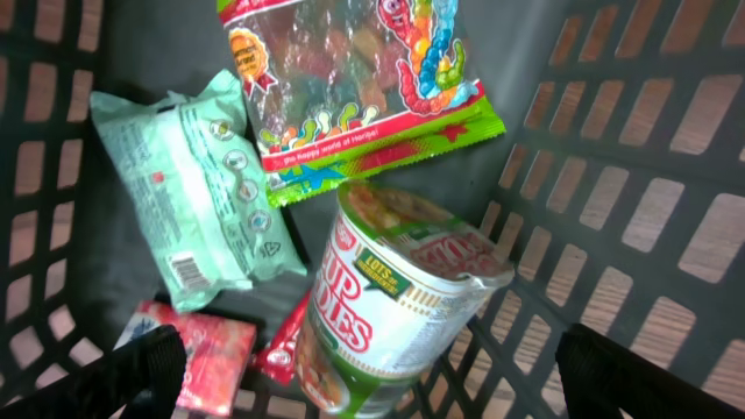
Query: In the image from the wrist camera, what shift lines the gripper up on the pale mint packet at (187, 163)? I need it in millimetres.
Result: 97 mm to the left, 7 mm up
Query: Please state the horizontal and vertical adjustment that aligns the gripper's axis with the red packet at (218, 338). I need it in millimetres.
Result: 95 mm to the left, 99 mm down
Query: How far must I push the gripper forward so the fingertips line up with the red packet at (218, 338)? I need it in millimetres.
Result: 101 mm
